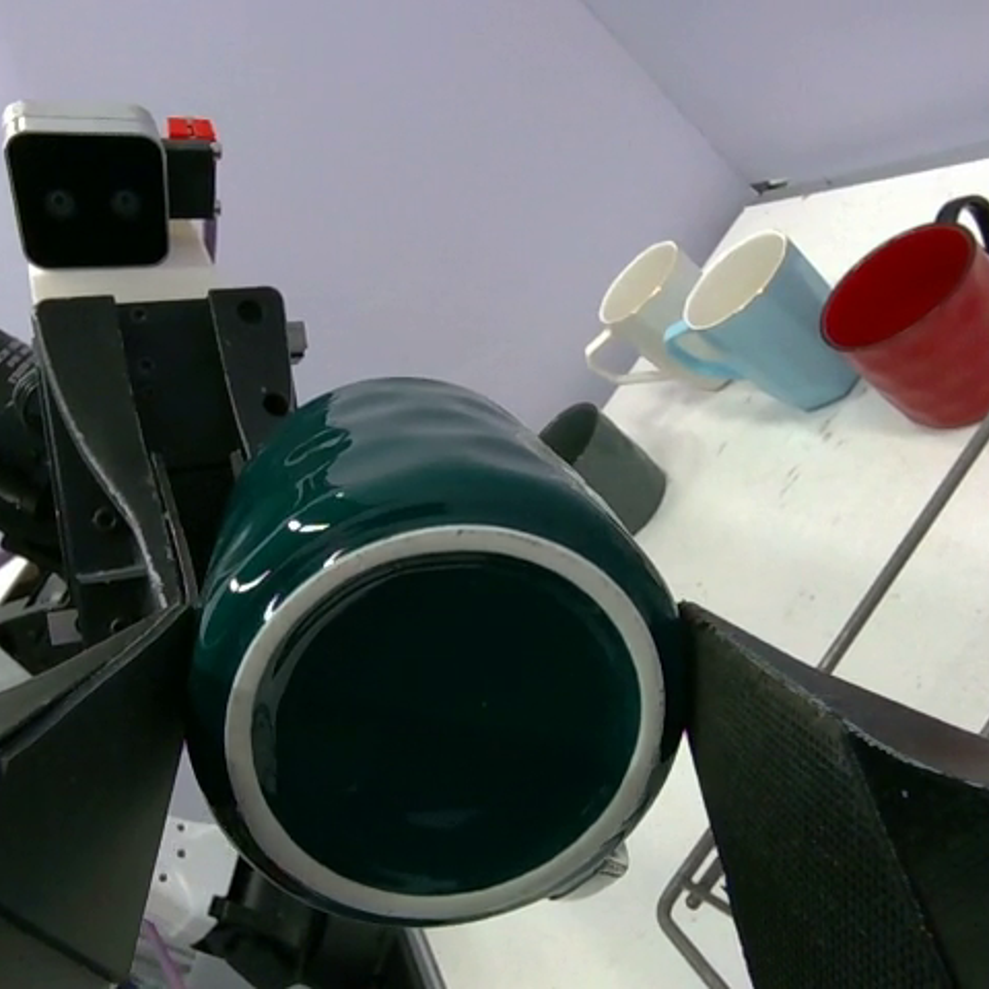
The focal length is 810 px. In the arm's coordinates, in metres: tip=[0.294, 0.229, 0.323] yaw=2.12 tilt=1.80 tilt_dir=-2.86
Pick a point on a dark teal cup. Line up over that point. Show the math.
Dark teal cup: pixel (437, 678)
Going straight down, the gripper lands at: (431, 604)
Error right in the picture ≈ 0.007 m
Error up in the picture ≈ -0.030 m
Picture right, in the arm's axes = (cos(yaw), sin(yaw)) = (cos(2.12), sin(2.12)) = (-0.522, 0.853)
Picture up, in the arm's axes = (-sin(yaw), cos(yaw)) = (-0.853, -0.522)
Move = error right × picture right + error up × picture up = 0.007 × (-0.522, 0.853) + (-0.030) × (-0.853, -0.522) = (0.022, 0.022) m
Goal = tip + move = (0.294, 0.229) + (0.022, 0.022) = (0.316, 0.251) m
Distance to move = √(0.022² + 0.022²) = 0.031 m
Lined up to begin with (within 0.02 m)? 0.031 ≥ 0.02, so no
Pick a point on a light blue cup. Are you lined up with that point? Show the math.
Light blue cup: pixel (748, 324)
Going straight down, the gripper lands at: (431, 604)
Error right in the picture ≈ 0.079 m
Error up in the picture ≈ 0.388 m
Picture right, in the arm's axes = (cos(yaw), sin(yaw)) = (cos(2.12), sin(2.12)) = (-0.522, 0.853)
Picture up, in the arm's axes = (-sin(yaw), cos(yaw)) = (-0.853, -0.522)
Move = error right × picture right + error up × picture up = 0.079 × (-0.522, 0.853) + 0.388 × (-0.853, -0.522) = (-0.372, -0.135) m
Goal = tip + move = (0.294, 0.229) + (-0.372, -0.135) = (-0.078, 0.094) m
Distance to move = √((-0.372)² + (-0.135)²) = 0.396 m
Lined up (within 0.02 m)? 0.396 ≥ 0.02, so no
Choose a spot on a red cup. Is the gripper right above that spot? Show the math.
Red cup: pixel (928, 318)
Going straight down, the gripper lands at: (431, 604)
Error right in the picture ≈ 0.141 m
Error up in the picture ≈ 0.286 m
Picture right, in the arm's axes = (cos(yaw), sin(yaw)) = (cos(2.12), sin(2.12)) = (-0.522, 0.853)
Picture up, in the arm's axes = (-sin(yaw), cos(yaw)) = (-0.853, -0.522)
Move = error right × picture right + error up × picture up = 0.141 × (-0.522, 0.853) + 0.286 × (-0.853, -0.522) = (-0.318, -0.029) m
Goal = tip + move = (0.294, 0.229) + (-0.318, -0.029) = (-0.024, 0.200) m
Distance to move = √((-0.318)² + (-0.029)²) = 0.319 m
Lined up (within 0.02 m)? 0.319 ≥ 0.02, so no
